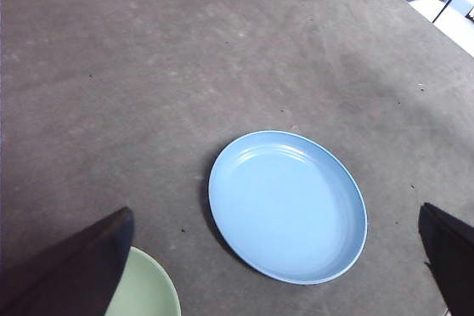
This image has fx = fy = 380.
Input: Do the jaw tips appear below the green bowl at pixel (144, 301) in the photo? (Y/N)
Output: N
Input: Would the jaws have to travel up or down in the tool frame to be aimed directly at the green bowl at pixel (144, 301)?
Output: down
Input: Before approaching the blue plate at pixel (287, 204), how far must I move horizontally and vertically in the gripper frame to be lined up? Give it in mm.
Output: 10 millimetres right, 188 millimetres down
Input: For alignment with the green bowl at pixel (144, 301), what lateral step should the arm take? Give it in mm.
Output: 120 millimetres left
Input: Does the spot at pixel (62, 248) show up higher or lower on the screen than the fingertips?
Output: lower
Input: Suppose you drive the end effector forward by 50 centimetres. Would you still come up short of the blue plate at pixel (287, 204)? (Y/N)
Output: N
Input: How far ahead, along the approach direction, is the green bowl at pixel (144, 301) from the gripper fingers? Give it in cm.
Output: 16.3 centimetres
